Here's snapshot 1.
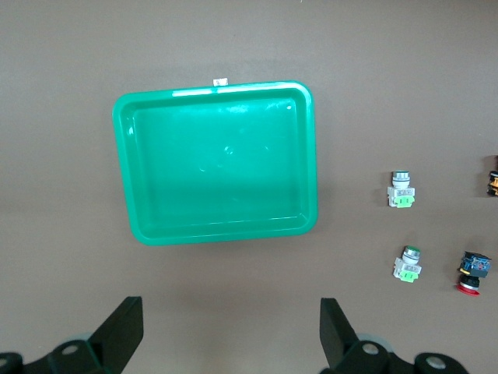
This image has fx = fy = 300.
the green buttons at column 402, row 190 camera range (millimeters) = 528
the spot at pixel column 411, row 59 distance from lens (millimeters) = 507
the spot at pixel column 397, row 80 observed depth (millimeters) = 514
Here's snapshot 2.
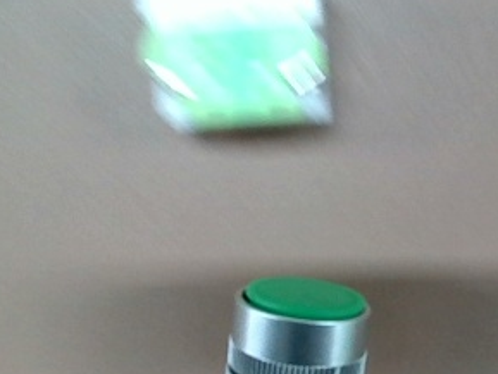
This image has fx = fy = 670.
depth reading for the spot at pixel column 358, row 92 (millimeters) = 170
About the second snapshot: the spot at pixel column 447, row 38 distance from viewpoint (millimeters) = 167
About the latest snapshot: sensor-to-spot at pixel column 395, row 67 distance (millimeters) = 169
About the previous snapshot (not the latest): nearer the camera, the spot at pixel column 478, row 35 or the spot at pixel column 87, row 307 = spot at pixel column 478, row 35
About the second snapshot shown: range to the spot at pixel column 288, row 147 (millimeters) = 172
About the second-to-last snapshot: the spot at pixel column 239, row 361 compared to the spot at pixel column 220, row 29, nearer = spot at pixel column 220, row 29
